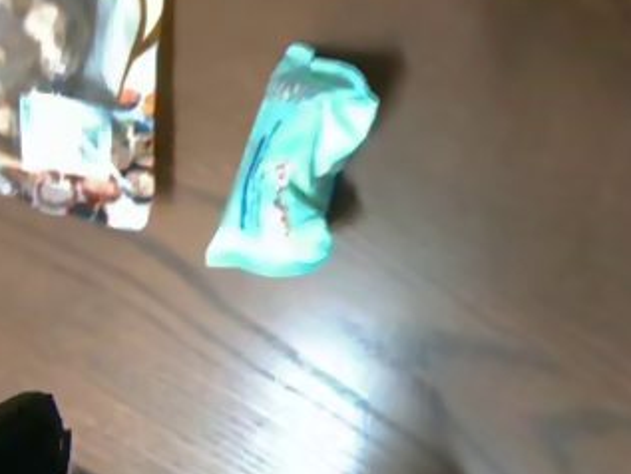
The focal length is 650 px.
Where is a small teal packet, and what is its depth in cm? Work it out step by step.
Location: (295, 166)
Edges: (258, 276), (337, 61)
Size in pixels = sqrt((337 - 258)**2 + (276 - 61)**2) = 229 px
Physical size ~ 12.1 cm
Depth = focal length * physical size / size in pixels = 650 * 12.1 / 229 = 34.3 cm
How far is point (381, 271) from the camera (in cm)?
37.1
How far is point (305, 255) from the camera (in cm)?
32.6
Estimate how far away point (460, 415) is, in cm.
36.9
